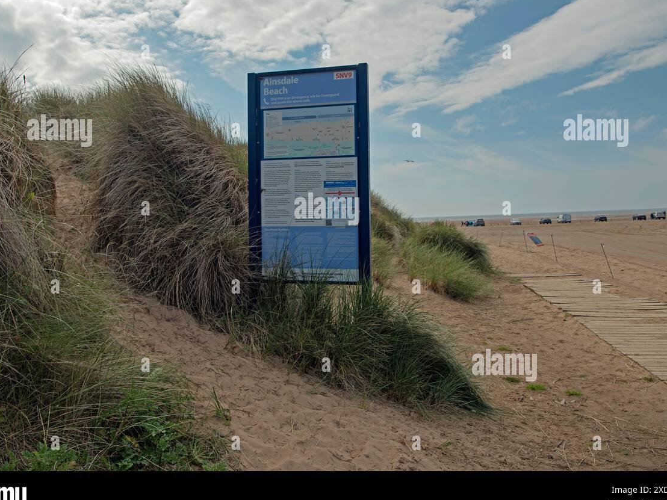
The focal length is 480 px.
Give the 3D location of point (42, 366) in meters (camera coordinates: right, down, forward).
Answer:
(-1.89, 0.76, 3.09)

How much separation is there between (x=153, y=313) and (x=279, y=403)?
1.86 meters

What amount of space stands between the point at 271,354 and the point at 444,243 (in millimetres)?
11475

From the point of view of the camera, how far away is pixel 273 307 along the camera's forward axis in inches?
220

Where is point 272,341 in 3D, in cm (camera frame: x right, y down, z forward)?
(-67, 100, 524)

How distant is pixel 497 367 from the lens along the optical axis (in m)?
6.88

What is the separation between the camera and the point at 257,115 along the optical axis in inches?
239

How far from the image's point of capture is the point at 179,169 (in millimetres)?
6133

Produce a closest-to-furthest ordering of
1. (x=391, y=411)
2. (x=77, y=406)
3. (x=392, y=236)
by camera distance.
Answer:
(x=77, y=406), (x=391, y=411), (x=392, y=236)

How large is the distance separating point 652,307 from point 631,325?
1979mm

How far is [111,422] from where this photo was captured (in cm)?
311

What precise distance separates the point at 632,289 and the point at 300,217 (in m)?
11.4

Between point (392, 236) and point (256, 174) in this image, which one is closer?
point (256, 174)

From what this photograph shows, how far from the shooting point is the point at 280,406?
423cm

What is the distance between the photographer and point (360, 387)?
492 cm

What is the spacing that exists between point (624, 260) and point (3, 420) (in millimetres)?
22695

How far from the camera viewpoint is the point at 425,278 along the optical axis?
36.7ft

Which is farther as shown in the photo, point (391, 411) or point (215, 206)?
point (215, 206)

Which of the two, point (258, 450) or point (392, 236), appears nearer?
point (258, 450)

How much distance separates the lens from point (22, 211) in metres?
3.96

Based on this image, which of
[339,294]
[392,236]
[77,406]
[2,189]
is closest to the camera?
[77,406]

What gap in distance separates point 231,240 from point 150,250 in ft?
3.08
